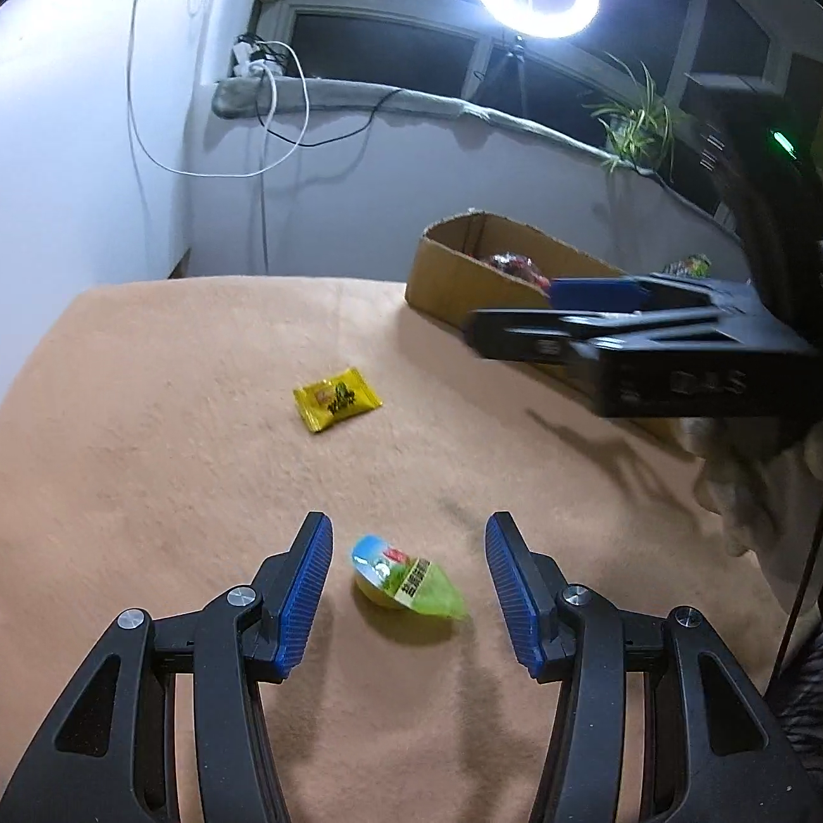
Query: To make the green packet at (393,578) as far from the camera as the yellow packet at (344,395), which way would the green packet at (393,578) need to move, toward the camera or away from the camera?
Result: away from the camera
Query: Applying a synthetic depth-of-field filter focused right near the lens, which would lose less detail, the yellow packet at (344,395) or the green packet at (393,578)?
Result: the green packet
